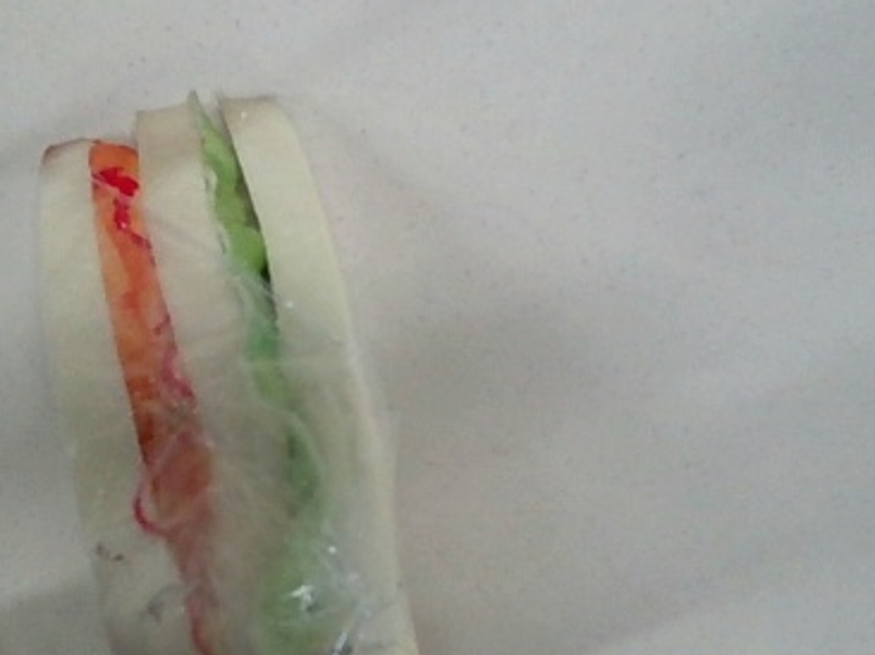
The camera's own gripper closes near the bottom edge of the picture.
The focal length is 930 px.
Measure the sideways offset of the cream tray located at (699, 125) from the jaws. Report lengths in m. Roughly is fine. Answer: Roughly 0.08 m right.
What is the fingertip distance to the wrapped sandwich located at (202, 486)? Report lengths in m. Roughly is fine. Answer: Looks like 0.05 m.
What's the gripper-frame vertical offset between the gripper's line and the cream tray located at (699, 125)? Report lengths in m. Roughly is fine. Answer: You need 0.09 m up.
